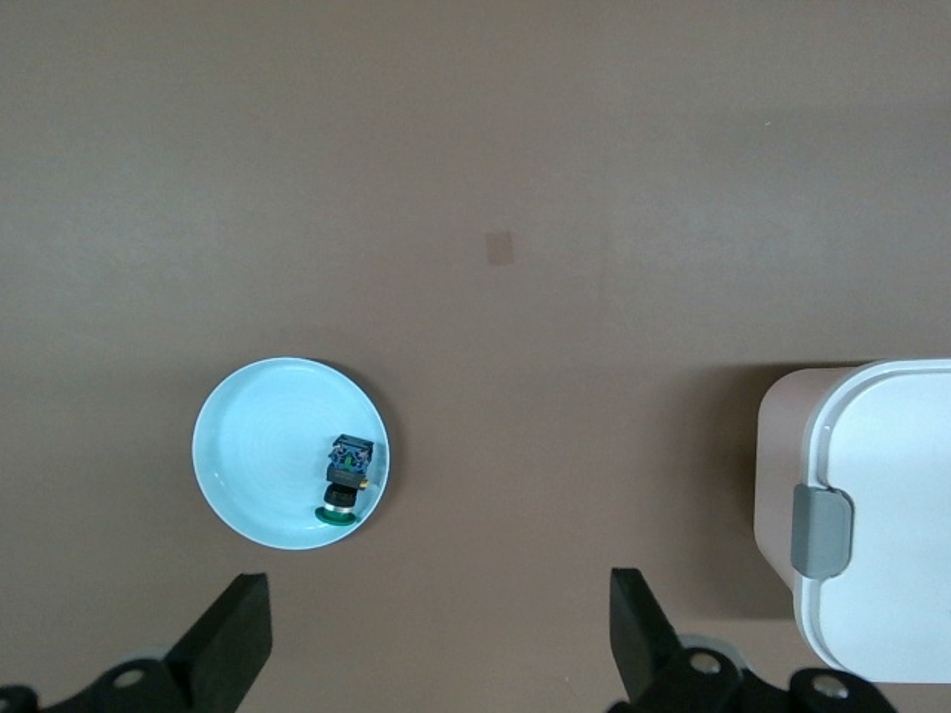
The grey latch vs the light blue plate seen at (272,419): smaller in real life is the grey latch.
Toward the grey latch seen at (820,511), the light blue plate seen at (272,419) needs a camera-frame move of 432 mm right, 49 mm down and 154 mm back.
